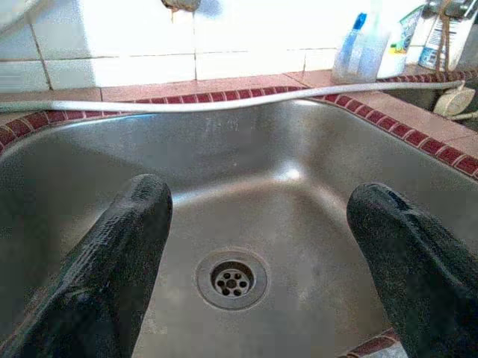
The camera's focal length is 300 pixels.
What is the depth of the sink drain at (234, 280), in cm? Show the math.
True size ≈ 7.8 cm
Edge pixels: (197, 280), (266, 280)
Size in pixels = 266 - 197 = 69 px
Depth = focal length * true size / size in pixels = 300 * 7.8 / 69 = 33.9 cm
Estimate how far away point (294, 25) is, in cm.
45.6
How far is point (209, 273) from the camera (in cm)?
34.6
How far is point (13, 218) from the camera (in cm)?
26.5
